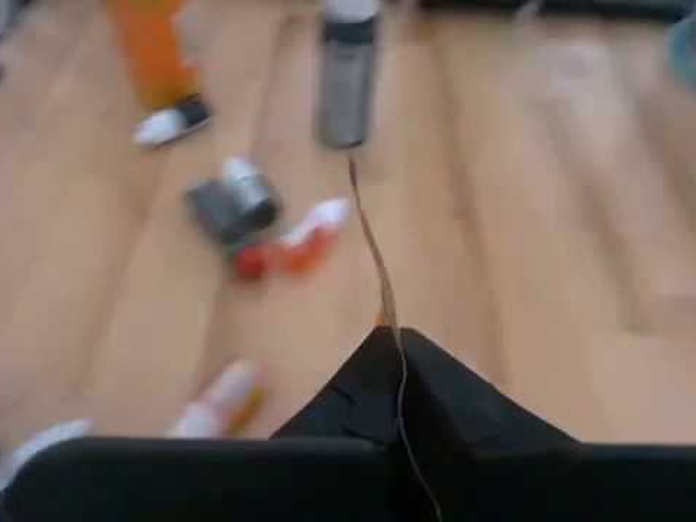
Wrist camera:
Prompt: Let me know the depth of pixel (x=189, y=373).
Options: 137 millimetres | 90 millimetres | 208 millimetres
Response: 208 millimetres

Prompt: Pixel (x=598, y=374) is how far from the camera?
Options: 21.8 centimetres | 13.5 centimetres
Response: 21.8 centimetres

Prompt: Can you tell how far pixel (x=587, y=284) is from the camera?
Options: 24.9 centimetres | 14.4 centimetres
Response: 24.9 centimetres

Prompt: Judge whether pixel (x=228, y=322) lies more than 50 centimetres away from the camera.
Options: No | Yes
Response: No

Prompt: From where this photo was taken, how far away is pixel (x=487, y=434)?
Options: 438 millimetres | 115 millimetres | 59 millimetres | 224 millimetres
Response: 59 millimetres

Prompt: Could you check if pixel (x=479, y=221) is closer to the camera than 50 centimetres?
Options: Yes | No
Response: Yes

